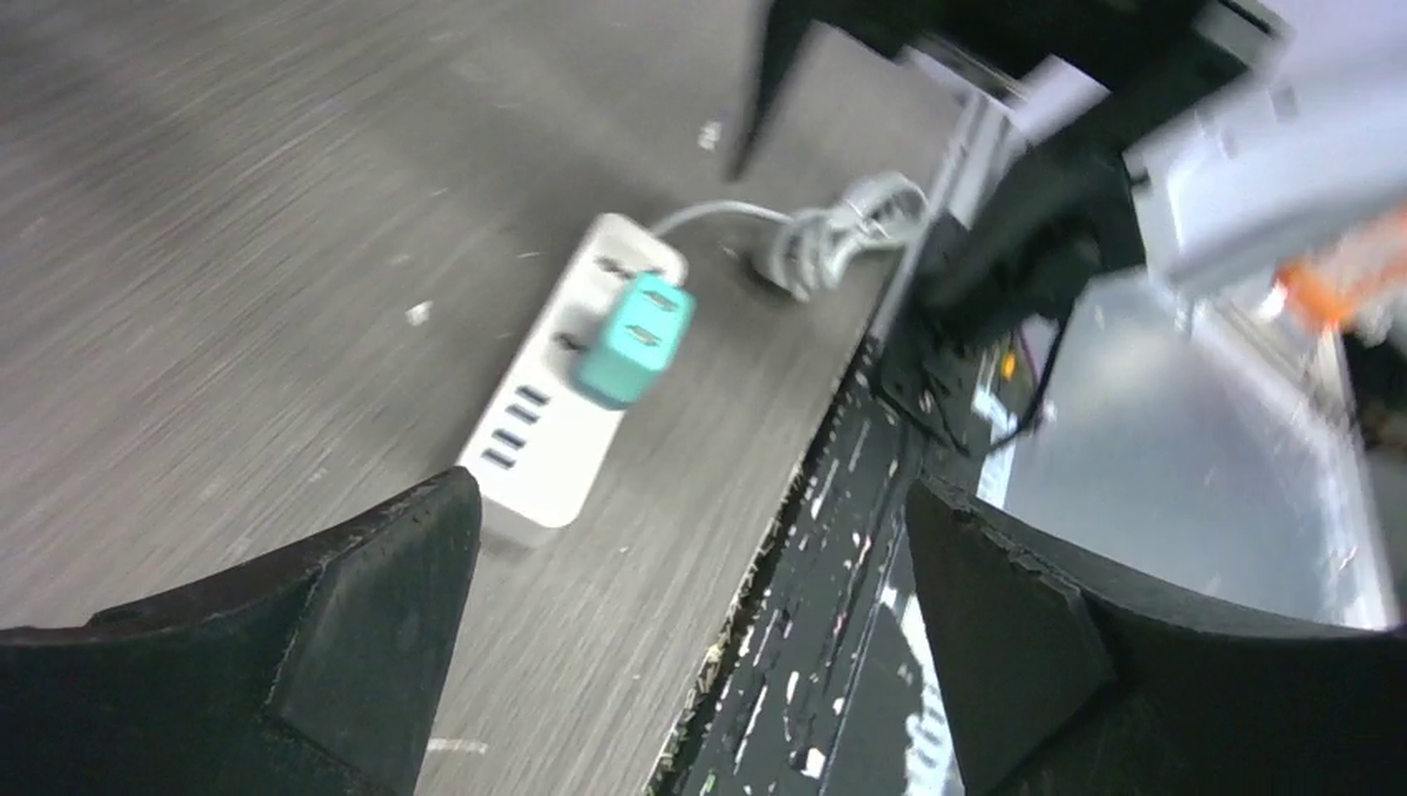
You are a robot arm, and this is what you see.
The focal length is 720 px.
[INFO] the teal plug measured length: 6 centimeters.
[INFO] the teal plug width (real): 3 centimeters.
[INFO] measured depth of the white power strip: 28 centimeters.
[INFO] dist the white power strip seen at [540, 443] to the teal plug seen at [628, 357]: 5 centimeters.
